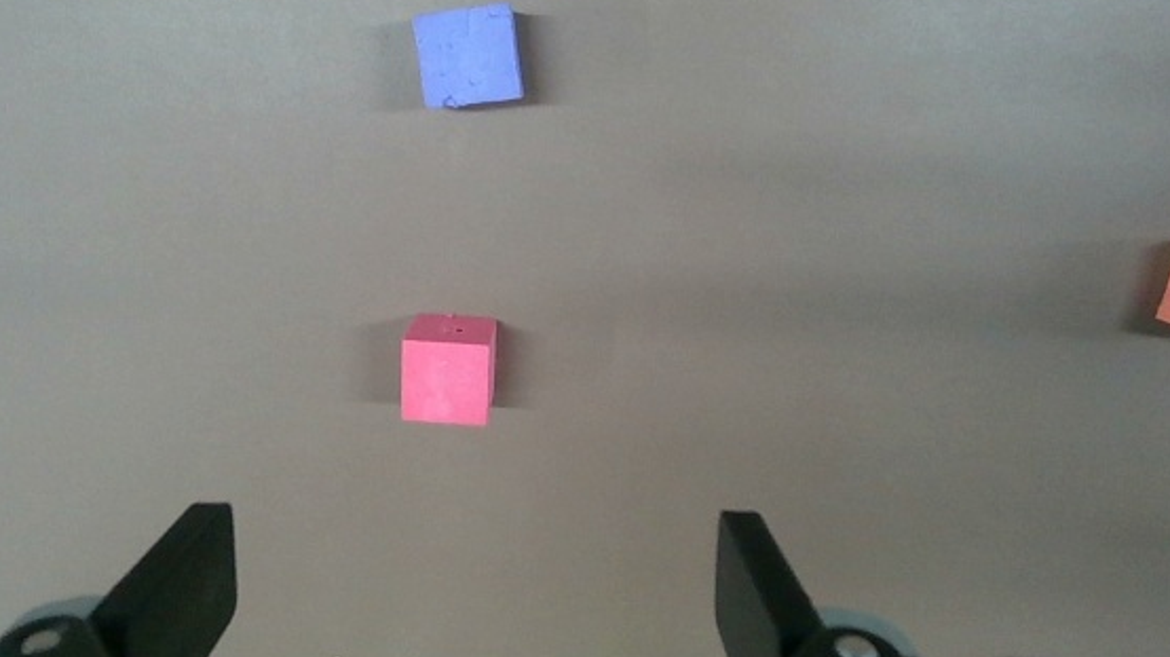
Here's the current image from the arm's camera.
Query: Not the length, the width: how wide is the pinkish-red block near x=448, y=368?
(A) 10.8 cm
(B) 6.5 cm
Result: B
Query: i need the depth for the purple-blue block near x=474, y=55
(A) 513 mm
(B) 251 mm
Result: A
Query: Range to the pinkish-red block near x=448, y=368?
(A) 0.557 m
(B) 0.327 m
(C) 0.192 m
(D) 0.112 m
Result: A
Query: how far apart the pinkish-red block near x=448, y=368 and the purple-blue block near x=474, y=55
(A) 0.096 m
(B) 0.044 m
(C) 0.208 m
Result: C
